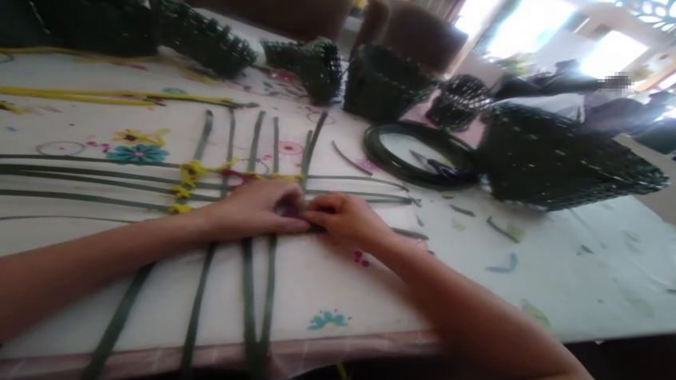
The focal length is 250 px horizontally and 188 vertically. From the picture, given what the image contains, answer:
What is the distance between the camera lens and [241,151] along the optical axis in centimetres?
42.2

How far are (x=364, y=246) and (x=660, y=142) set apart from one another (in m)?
2.84

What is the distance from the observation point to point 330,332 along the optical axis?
0.770 feet

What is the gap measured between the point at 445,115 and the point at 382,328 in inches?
29.38

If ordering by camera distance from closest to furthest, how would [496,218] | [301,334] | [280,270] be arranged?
[301,334] → [280,270] → [496,218]

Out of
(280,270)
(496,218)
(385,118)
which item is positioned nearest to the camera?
(280,270)

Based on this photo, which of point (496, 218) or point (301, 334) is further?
point (496, 218)

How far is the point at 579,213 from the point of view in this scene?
554 millimetres

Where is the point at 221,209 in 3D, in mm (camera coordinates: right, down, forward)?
(-110, 25, 251)

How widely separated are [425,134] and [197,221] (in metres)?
0.56

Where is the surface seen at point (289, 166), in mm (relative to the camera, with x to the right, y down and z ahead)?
(-77, -50, 417)

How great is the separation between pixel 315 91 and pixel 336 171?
1.100 ft

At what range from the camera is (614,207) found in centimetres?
63.6

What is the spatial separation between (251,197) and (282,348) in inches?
7.47

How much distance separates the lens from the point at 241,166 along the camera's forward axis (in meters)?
0.40

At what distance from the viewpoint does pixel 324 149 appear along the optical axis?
48.8cm

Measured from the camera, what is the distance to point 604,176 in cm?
34.5

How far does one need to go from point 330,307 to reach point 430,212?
0.866 feet

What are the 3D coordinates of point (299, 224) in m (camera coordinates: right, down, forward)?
(-0.045, 0.055, 0.306)

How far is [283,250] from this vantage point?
0.29 m

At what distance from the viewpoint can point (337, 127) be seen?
570mm
